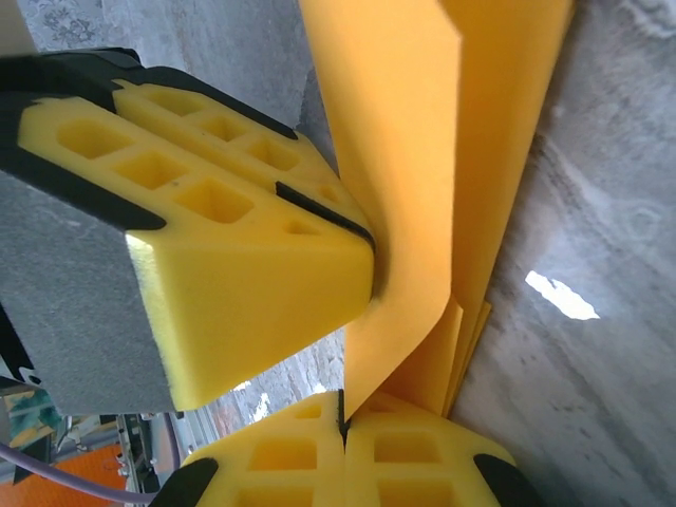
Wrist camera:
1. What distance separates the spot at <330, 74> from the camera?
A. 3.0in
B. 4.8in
A
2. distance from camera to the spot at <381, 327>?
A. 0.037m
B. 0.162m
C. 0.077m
C
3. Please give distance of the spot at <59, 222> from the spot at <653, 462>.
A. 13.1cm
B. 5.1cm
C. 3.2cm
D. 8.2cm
D
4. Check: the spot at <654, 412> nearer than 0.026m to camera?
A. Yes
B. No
B
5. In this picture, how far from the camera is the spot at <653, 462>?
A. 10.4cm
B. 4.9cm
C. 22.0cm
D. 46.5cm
B
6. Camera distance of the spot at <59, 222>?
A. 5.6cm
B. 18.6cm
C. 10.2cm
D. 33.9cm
A
